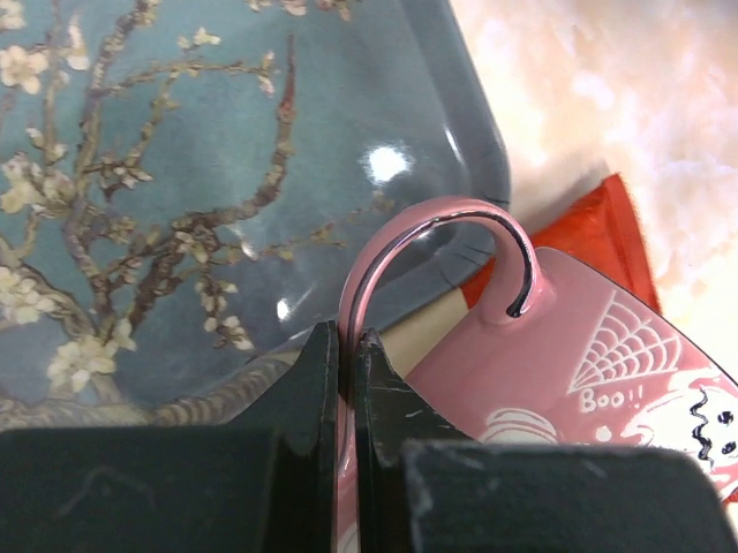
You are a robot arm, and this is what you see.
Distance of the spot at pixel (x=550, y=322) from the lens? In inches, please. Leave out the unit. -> 5.4
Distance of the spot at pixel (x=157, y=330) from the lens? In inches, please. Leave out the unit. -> 7.3
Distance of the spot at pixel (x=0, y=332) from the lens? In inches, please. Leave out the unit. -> 6.6
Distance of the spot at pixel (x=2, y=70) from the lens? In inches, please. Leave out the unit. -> 6.2
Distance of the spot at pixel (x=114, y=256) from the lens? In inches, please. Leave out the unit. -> 7.0
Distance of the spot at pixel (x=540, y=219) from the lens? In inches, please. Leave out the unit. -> 9.6
